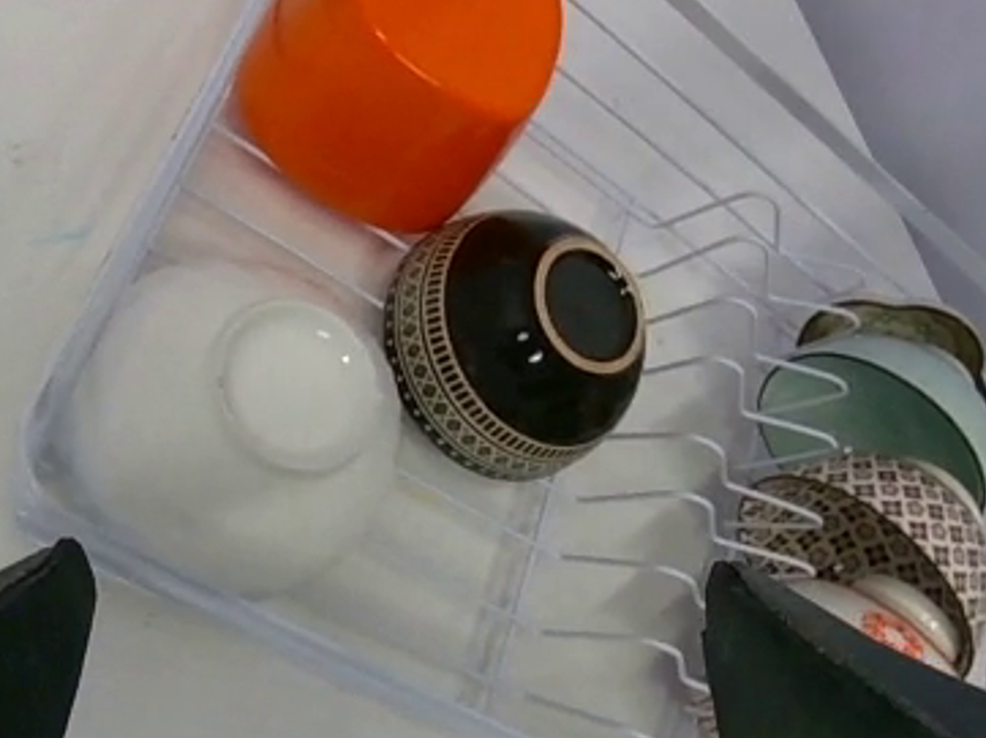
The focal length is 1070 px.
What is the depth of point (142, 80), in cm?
41.4
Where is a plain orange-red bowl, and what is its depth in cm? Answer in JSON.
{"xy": [407, 44], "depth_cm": 36.0}
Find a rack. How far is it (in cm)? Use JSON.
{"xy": [529, 616], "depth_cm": 46.1}
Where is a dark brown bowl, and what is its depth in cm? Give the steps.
Pixel: (516, 325)
Edges: (481, 217), (557, 470)
Size in pixels = sqrt((557 - 481)^2 + (470 - 217)^2) = 264 px
Physical size: about 10.3 cm
Distance = focal length * physical size / size in pixels = 1070 * 10.3 / 264 = 41.7 cm
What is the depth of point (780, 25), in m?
0.670
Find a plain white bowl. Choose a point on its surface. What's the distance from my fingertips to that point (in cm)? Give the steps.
Where the fingertips would meet: pixel (394, 580), depth: about 14.9 cm
Plain white bowl: pixel (232, 431), depth: about 31.4 cm
Forward = object depth - fingertip depth = 31.4 - 14.9 = 16.5 cm
Right of the fingertips: about -5.4 cm
Down from the fingertips: about -2.4 cm
Total distance = sqrt(forward^2 + right^2 + down^2) = sqrt(16.5^2 + (-5.4)^2 + (-2.4)^2) = 17.5 cm
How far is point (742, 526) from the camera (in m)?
0.484
